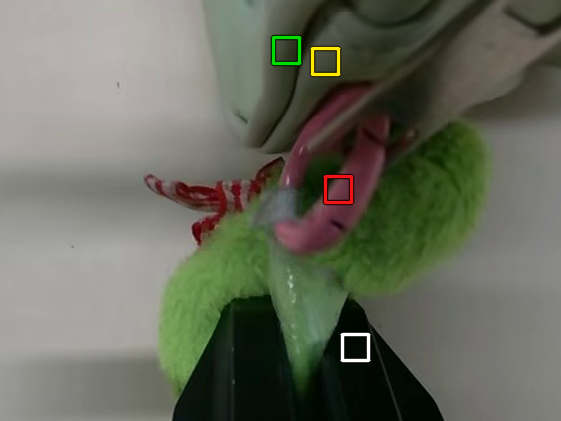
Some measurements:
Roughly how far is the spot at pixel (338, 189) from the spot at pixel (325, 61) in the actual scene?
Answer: 0.016 metres
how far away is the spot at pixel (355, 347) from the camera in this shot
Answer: 0.070 metres
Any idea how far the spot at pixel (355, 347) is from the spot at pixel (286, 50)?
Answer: 0.040 metres
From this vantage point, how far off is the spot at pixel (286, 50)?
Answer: 0.065 metres
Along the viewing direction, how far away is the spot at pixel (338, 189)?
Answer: 0.067 metres
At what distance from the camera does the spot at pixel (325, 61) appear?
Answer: 0.064 metres
